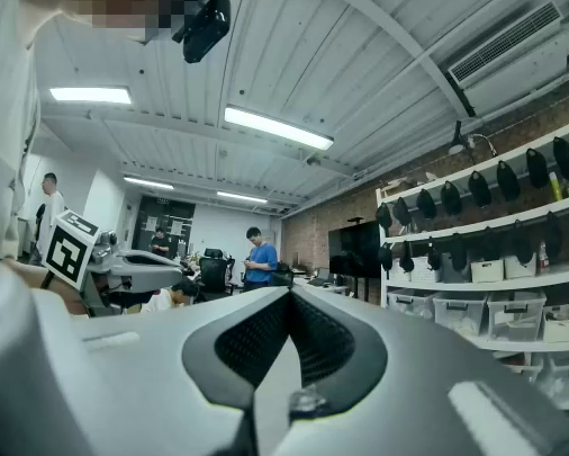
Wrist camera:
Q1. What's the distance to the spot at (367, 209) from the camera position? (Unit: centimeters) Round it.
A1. Approximately 260 centimeters.

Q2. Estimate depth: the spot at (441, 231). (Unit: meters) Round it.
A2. Its depth is about 1.04 meters.

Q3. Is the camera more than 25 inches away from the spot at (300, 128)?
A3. Yes.

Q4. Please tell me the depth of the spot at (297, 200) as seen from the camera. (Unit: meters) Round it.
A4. Roughly 4.71 meters from the viewpoint.

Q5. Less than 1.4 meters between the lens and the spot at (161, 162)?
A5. No.

